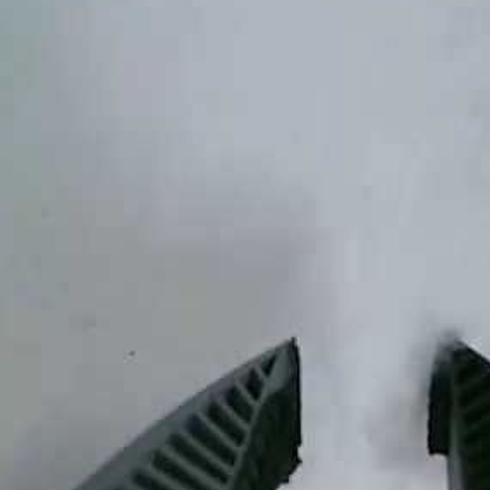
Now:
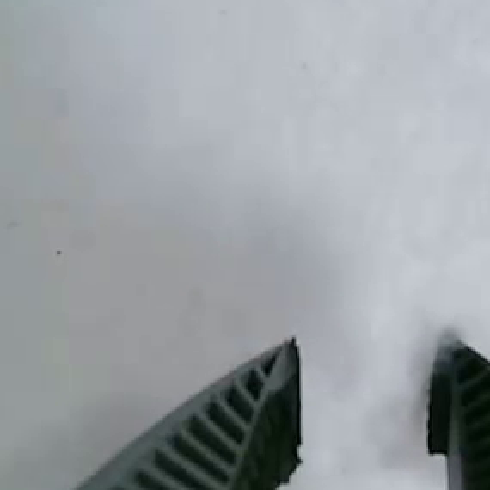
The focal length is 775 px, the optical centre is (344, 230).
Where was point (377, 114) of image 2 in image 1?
[434, 236]
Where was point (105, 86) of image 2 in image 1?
[185, 200]
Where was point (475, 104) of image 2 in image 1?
out of view
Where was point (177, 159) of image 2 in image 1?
[248, 269]
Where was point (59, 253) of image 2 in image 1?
[133, 353]
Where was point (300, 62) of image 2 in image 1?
[364, 186]
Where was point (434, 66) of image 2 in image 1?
[487, 194]
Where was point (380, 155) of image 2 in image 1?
[436, 274]
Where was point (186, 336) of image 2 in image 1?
hidden
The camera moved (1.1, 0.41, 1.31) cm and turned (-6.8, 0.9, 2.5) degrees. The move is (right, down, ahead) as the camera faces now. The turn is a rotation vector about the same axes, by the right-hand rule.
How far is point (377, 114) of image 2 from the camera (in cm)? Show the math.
In image 1: (434, 236)
Lens distortion: small
Without the rotation = (434, 236) rotated by (6.8, -0.9, -2.5) degrees = (420, 140)
Parallax in x = 420 - 377 = 43 px
Pixels from centre = 420 - 344 = 76 px
Depth = (focal length * move right - pixels from centre * move ahead) / parallax = (775 * 1.1 - 76 * 1.31) / 43 = (852.5 - 99.56) / 43 = 752.94 / 43 = 17.5 cm
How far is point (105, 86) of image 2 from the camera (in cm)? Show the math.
In image 1: (185, 200)
Lens distortion: small
Without the rotation = (185, 200) rotated by (6.8, -0.9, -2.5) degrees = (167, 114)
Parallax in x = 167 - 105 = 62 px
Pixels from centre = 167 - 344 = -177 px
Depth = (focal length * move right - pixels from centre * move ahead) / parallax = (775 * 1.1 - (-177) * 1.31) / 62 = (852.5 - (-231.87)) / 62 = 1084.37 / 62 = 17.5 cm
